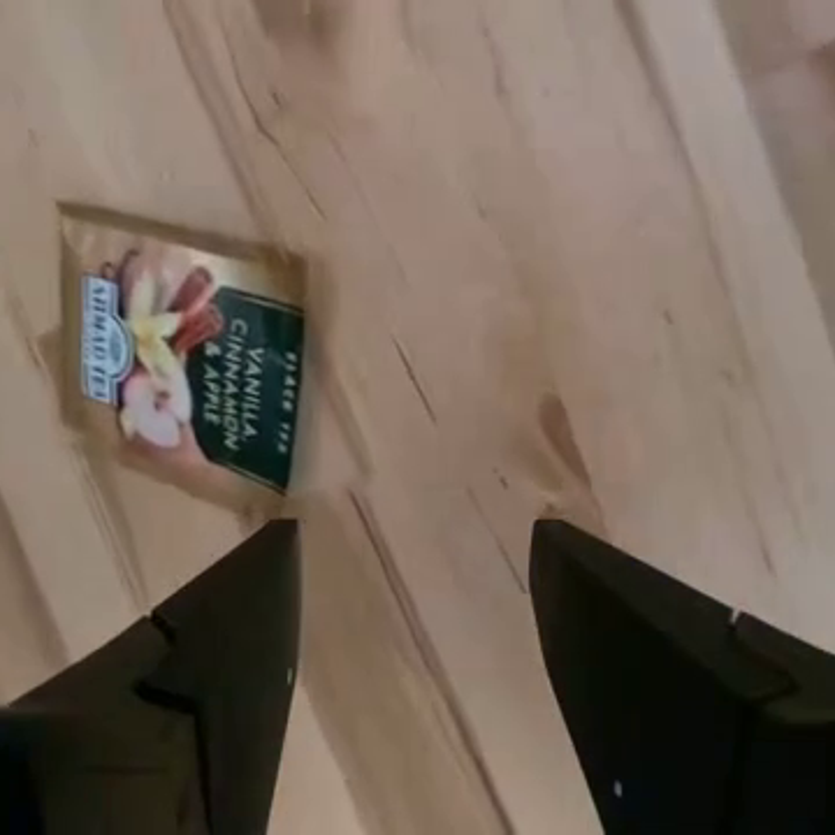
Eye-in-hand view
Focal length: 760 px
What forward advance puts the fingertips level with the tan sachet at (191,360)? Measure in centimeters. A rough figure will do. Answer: Something like 8 centimeters.
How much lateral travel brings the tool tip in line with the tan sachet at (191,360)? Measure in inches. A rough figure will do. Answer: Something like 2 inches to the left.
